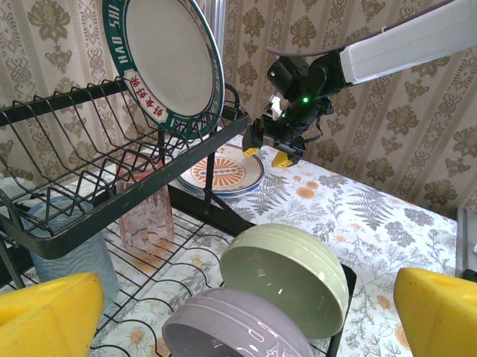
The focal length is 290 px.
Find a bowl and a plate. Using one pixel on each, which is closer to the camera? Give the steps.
Bowl: at (222, 321), depth ≈ 22.4 cm
Plate: at (162, 47), depth ≈ 34.8 cm
Compare the depths: 22.4 < 34.8
Closer: bowl
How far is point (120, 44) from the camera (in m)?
0.379
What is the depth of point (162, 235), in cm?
46.7
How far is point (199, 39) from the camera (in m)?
0.300
